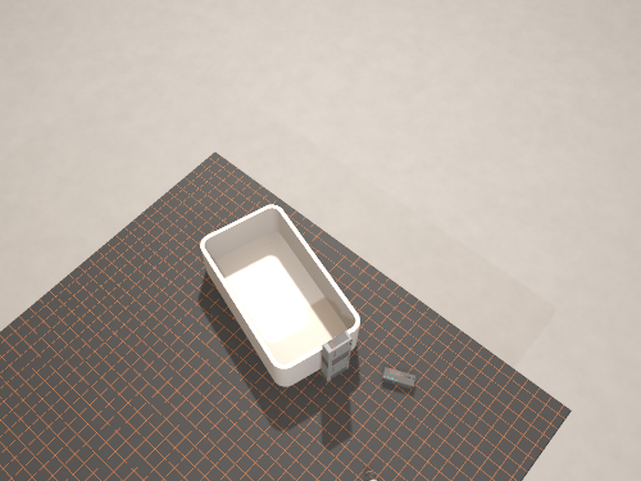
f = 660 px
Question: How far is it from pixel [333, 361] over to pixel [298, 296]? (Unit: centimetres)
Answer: 17.1

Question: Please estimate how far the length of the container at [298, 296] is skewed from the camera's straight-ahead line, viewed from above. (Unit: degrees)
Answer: 34

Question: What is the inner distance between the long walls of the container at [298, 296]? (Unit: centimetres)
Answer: 14.3

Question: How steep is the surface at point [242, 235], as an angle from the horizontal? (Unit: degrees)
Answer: 90

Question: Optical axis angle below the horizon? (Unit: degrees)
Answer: 58

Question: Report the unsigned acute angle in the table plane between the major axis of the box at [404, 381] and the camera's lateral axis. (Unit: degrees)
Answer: 16

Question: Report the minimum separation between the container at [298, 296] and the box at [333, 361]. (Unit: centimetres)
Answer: 0.7

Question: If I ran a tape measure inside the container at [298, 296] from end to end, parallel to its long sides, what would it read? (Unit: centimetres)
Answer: 26.3

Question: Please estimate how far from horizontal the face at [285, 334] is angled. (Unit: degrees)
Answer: 0

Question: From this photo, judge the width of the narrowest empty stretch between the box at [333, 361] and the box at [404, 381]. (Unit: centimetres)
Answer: 5.7

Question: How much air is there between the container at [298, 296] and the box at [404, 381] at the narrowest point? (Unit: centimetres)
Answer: 6.1

